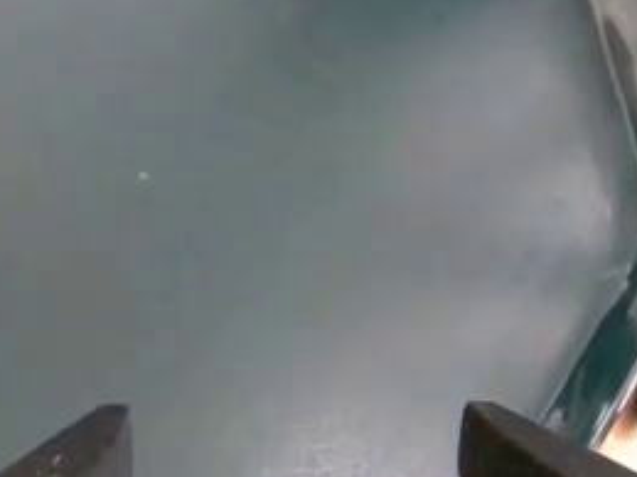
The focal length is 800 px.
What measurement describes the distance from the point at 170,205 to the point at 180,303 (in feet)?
0.09

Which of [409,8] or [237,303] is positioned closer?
[237,303]

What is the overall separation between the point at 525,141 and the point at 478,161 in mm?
33

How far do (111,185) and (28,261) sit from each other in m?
0.03

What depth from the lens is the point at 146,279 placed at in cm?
21.8

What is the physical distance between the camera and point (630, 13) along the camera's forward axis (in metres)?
0.38

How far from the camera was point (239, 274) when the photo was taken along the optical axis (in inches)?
9.53

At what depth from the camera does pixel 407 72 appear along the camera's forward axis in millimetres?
291

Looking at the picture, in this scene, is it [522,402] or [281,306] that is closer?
[281,306]

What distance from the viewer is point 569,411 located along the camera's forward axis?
0.38m

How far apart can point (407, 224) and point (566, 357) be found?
137 millimetres

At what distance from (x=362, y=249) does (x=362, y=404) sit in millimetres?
56

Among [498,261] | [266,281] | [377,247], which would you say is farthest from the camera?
[498,261]

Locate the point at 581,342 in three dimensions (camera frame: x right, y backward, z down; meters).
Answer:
(0.124, -0.395, 0.051)

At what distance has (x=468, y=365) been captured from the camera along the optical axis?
33.1cm

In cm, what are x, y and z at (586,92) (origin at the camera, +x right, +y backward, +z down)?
(11.8, -37.9, -6.4)

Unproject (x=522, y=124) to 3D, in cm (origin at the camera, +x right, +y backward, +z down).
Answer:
(8.2, -34.5, -4.6)

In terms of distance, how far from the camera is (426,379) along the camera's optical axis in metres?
0.31

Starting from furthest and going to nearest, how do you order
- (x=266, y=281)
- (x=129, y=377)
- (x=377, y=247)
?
(x=377, y=247) > (x=266, y=281) > (x=129, y=377)

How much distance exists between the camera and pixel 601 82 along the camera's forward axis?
15.31 inches

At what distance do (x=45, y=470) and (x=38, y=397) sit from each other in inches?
5.07

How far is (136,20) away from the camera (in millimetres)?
211

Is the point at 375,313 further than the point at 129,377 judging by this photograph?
Yes
